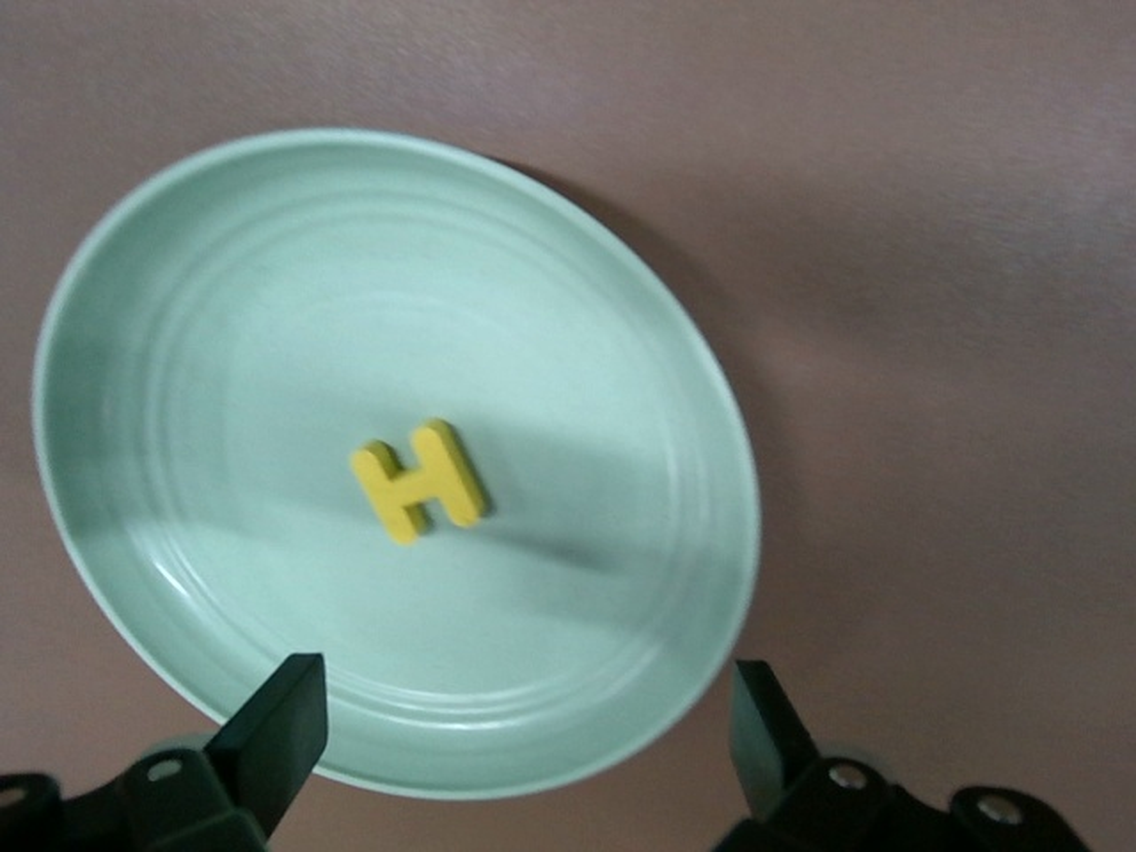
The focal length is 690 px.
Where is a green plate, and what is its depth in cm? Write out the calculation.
Position in the image: (302, 293)
Edges: (58, 289), (736, 633)
Apparent span = √((736 - 58)² + (633 - 289)²) = 760 px
Actual span ≈ 19.3 cm
Distance from the camera = focal length · actual span / apparent span = 690 · 19.3 / 760 = 17.5 cm
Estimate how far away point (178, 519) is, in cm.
21.6
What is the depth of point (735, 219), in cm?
16.9
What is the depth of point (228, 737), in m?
0.116
